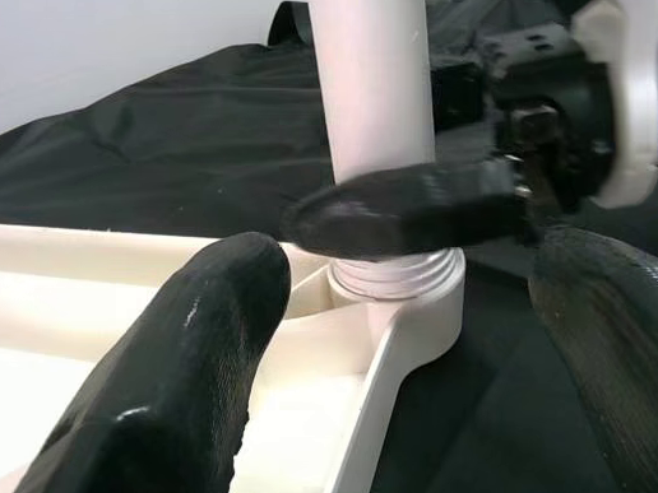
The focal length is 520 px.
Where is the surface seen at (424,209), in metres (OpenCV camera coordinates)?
(0.029, -0.011, 0.159)

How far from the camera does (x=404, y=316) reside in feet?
0.662

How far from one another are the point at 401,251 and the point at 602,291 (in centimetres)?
9.8

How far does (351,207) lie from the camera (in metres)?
0.171

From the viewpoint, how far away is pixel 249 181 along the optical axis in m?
0.381

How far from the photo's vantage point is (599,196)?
17.9 cm

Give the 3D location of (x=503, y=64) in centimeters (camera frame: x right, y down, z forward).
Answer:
(5.9, -6.1, 17.0)

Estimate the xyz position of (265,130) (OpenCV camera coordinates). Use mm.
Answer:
(-53, -101, 456)

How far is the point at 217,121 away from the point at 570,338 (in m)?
0.440

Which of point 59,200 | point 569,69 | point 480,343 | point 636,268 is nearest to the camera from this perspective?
point 636,268

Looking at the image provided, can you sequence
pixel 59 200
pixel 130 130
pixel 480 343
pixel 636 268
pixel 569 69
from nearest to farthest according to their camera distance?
pixel 636 268
pixel 569 69
pixel 480 343
pixel 59 200
pixel 130 130

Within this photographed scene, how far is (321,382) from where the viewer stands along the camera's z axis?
0.218 metres

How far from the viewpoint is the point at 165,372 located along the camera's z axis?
0.205 feet

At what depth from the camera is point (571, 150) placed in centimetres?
16.7

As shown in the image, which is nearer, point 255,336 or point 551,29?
point 255,336

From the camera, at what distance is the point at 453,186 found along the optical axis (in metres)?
0.158

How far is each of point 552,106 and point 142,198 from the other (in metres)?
0.299

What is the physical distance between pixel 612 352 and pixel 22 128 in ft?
1.871

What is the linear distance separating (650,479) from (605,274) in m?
0.027

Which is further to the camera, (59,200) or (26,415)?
(59,200)

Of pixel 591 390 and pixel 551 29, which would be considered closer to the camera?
pixel 591 390

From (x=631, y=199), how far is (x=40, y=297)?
10.41 inches

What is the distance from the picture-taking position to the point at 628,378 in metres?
0.069
